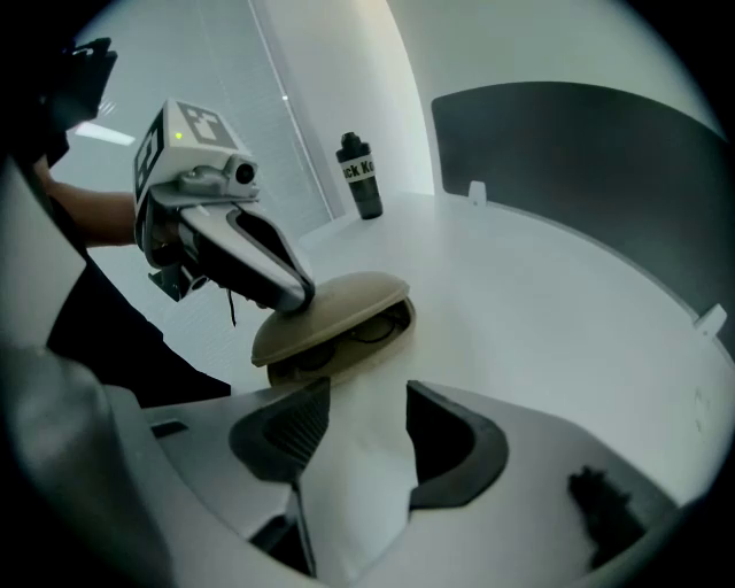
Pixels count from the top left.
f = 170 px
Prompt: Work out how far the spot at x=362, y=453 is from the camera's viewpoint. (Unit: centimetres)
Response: 11.4 centimetres

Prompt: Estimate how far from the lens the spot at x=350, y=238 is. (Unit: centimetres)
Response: 40.0 centimetres

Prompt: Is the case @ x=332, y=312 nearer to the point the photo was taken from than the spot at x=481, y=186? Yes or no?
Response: Yes

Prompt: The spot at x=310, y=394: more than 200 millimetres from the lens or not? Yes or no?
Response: No

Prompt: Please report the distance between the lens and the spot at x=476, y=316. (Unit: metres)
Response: 0.172 metres

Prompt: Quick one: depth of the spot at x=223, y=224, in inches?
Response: 3.5 inches

